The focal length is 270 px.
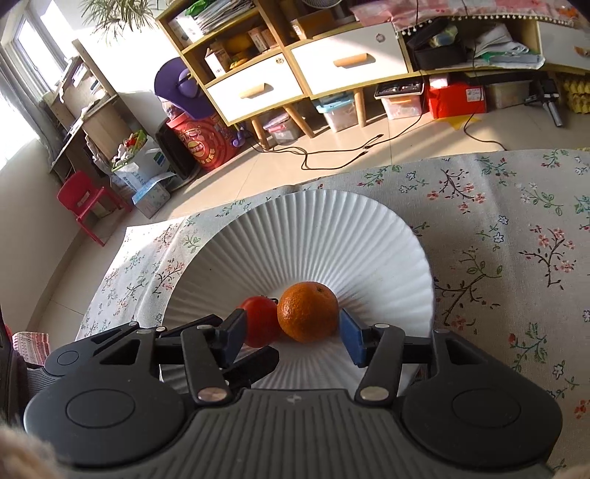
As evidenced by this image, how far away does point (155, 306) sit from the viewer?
291mm

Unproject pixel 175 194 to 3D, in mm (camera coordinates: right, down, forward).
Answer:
(-616, -298, 1338)

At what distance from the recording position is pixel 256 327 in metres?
0.178

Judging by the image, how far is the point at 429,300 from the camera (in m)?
0.131

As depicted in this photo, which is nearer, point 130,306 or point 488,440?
point 488,440

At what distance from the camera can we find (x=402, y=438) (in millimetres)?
41

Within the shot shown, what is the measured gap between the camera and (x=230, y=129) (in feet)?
4.061

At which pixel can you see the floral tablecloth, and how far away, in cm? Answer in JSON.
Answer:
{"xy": [516, 228], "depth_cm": 15.6}

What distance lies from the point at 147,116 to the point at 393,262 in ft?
5.738

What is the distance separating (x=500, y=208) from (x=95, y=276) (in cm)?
171.0

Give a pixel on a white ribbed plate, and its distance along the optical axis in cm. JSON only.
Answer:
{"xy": [332, 228], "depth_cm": 21.4}

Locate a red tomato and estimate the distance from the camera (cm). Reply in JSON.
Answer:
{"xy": [260, 324], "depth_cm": 17.9}

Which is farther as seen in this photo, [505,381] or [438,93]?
[438,93]

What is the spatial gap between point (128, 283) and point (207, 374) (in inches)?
14.72

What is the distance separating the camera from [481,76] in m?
0.609

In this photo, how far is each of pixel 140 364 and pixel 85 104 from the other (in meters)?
2.253

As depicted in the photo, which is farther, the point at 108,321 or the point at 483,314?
the point at 108,321

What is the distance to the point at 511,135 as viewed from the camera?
608 millimetres

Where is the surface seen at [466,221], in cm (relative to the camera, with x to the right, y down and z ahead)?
(13.7, -2.3, 18.4)

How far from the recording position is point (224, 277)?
23.5 cm
